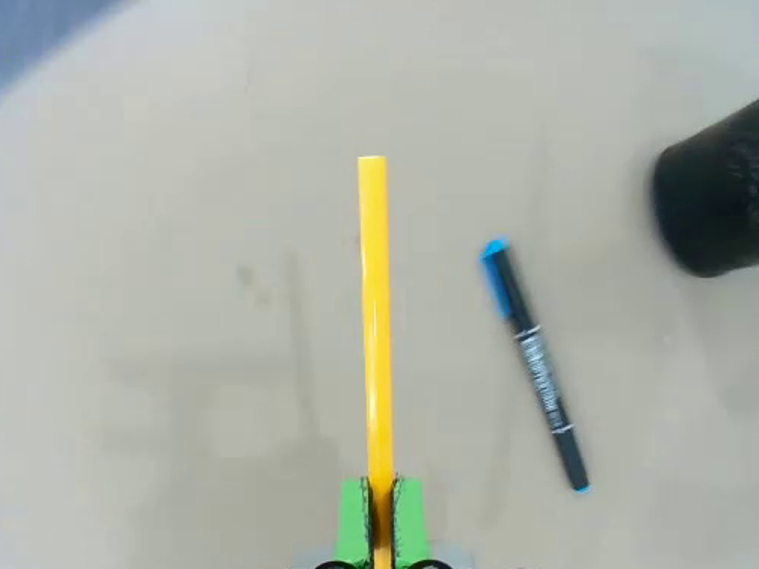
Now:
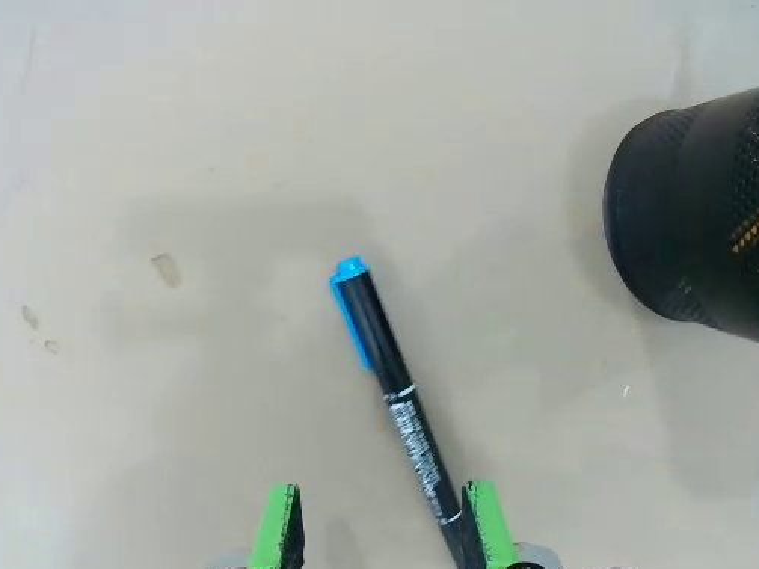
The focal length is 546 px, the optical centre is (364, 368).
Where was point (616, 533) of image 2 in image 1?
[673, 451]
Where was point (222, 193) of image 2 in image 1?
[405, 198]
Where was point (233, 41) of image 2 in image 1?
[407, 100]
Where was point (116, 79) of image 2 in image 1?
[324, 114]
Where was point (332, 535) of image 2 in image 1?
[478, 451]
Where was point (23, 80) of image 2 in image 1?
[244, 104]
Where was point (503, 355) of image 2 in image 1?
[587, 312]
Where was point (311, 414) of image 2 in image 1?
[466, 352]
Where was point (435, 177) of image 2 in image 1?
[538, 196]
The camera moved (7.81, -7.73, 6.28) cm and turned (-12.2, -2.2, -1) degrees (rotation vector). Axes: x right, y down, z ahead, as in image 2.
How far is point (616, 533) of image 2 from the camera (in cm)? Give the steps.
In image 1: (673, 451)
Lens distortion: too large to triangulate
Depth ≈ 20.5 cm
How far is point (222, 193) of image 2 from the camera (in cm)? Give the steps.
In image 1: (405, 198)
Lens distortion: too large to triangulate
Depth ≈ 17.0 cm
